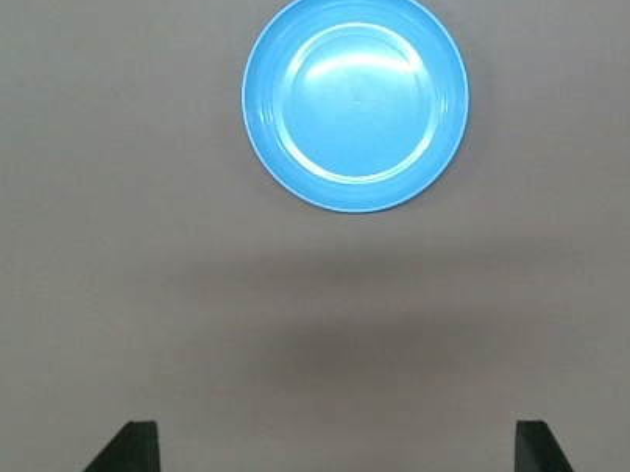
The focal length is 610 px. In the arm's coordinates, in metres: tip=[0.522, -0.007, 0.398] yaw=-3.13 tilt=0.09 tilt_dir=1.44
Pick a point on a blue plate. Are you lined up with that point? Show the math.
Blue plate: pixel (357, 91)
Where the gripper would land: (371, 199)
Offset right in the image ≈ -0.011 m
Offset up in the image ≈ 0.096 m
Image right, in the arm's axes = (cos(yaw), sin(yaw)) = (cos(-3.13), sin(-3.13)) = (-1.000, -0.012)
Image up, in the arm's axes = (-sin(yaw), cos(yaw)) = (0.012, -1.000)
Move = offset right × image right + offset up × image up = -0.011 × (-1.000, -0.012) + 0.096 × (0.012, -1.000) = (0.012, -0.096) m
New position = tip + move = (0.522, -0.007) + (0.012, -0.096) = (0.534, -0.103) m
Length of the move = √(0.012² + (-0.096)²) = 0.097 m
Lined up (within 0.02 m)? 0.097 ≥ 0.02, so no
